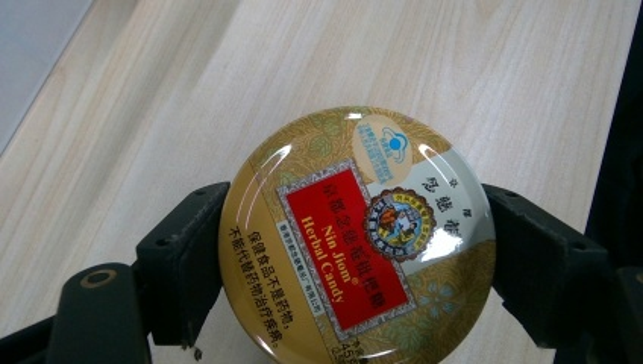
### At what distance from the camera does the surface at (x=520, y=176) appear? Roughly is fine.
144 mm

### Could you tell me how far apart the tin @ (x=357, y=234) and the surface at (x=520, y=176) really are? Roughly is fine.
104 mm

### closer to camera: the surface at (x=569, y=75) or the tin @ (x=357, y=234)?
the tin @ (x=357, y=234)

### Has the surface at (x=549, y=196) got more than 60 mm of space between it and the camera?
yes

### please estimate depth for the surface at (x=566, y=173)
Roughly is fine.
144 mm

### What distance separates the surface at (x=81, y=129) from the camera? Roughly is fine.
140 mm

